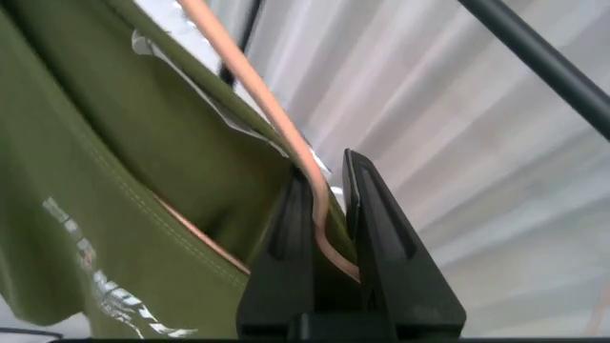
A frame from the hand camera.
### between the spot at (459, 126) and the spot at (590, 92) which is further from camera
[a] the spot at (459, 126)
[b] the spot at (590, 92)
[a] the spot at (459, 126)

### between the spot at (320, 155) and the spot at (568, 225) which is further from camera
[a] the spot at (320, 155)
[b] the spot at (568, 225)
[a] the spot at (320, 155)

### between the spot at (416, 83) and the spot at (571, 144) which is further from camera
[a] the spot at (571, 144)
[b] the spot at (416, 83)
[b] the spot at (416, 83)

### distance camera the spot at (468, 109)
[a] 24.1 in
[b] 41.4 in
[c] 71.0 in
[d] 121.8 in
[b] 41.4 in

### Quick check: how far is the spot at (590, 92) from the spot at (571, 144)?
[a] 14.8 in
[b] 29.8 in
[b] 29.8 in

